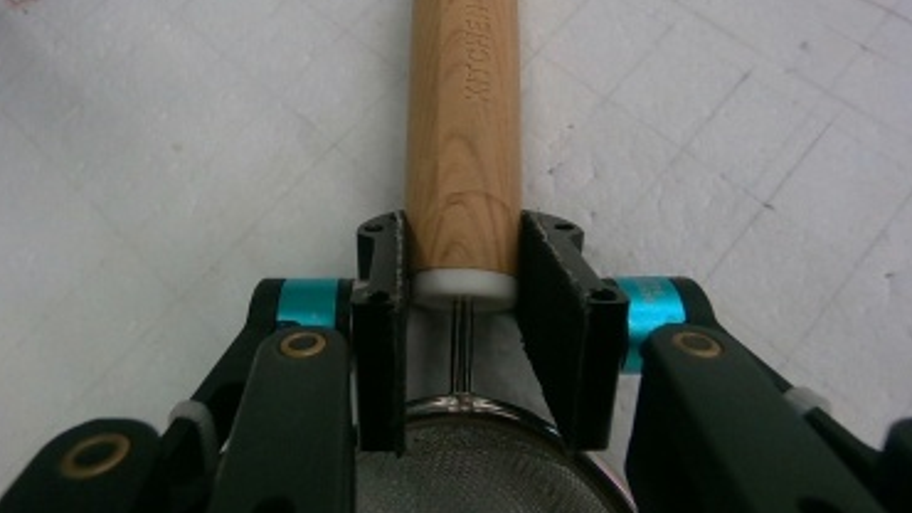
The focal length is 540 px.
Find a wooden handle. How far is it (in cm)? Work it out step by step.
Position in the image: (464, 129)
Endpoints: (410, 108), (518, 108)
Apparent span = 518 - 410 = 108 px
Real span ≈ 1.9 cm
Distance from the camera = focal length * real span / apparent span = 540 * 1.9 / 108 = 9.5 cm
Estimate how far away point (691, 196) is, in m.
0.110
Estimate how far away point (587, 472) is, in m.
0.083
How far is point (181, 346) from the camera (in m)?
0.112
